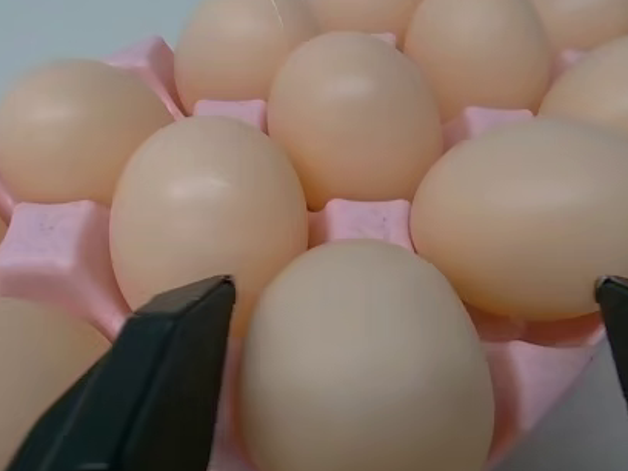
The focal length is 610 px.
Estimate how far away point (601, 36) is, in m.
0.172
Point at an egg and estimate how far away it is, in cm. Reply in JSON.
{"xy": [367, 388], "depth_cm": 8.2}
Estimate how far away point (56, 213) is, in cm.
11.7
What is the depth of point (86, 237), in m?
0.115
